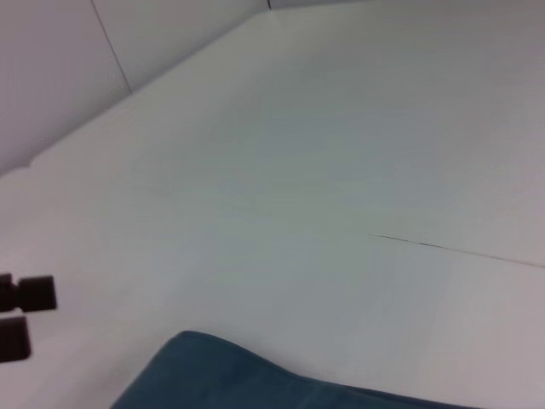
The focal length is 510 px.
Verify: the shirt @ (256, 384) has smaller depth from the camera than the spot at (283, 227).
yes
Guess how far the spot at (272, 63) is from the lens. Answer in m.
0.791 m
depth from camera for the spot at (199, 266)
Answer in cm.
42.3 cm
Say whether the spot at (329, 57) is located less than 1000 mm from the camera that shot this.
yes
